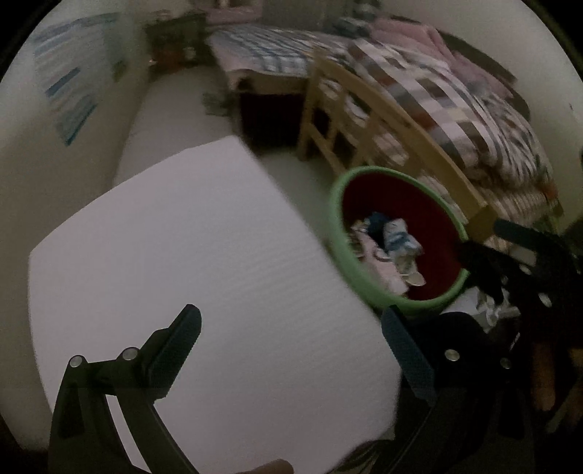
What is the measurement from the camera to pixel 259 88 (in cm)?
68.2

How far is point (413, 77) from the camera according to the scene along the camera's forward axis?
452 millimetres

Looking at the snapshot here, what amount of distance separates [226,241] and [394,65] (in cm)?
76.3

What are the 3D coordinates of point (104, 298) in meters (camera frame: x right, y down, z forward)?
(-0.258, 0.072, 0.222)

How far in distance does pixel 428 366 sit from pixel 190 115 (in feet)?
5.28

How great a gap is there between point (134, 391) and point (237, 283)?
21.4cm

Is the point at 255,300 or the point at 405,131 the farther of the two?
the point at 405,131

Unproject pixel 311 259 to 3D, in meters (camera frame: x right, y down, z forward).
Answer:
(0.025, 0.018, 0.283)

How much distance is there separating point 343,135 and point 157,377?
76.5 cm

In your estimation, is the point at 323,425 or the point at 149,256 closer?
the point at 323,425

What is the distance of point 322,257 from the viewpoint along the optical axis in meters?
0.29

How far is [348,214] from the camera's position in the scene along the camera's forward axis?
412 millimetres

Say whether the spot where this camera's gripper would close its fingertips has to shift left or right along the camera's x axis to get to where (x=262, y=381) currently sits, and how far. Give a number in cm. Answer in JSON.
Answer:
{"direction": "left", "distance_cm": 3.1}

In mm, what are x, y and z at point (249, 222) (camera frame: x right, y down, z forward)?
(-58, -32, 300)

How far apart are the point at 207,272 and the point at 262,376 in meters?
0.14

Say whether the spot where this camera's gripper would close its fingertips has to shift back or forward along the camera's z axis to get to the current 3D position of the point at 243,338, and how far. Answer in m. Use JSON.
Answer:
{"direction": "forward", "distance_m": 0.099}

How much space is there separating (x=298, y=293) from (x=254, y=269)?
0.06 meters

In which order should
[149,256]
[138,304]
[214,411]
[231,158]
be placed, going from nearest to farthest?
[214,411]
[138,304]
[149,256]
[231,158]

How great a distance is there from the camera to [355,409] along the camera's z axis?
198 millimetres

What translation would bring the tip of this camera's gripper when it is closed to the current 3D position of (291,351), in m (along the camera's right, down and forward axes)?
(0.000, 0.082, 0.097)

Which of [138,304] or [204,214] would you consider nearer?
[138,304]

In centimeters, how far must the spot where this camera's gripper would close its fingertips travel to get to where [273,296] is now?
13.0

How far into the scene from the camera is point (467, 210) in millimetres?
303

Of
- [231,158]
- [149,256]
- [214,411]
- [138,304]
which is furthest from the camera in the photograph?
[231,158]

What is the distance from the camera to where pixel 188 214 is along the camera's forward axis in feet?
0.98

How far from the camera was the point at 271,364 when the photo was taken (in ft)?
0.72

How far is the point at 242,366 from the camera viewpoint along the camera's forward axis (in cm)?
21.4
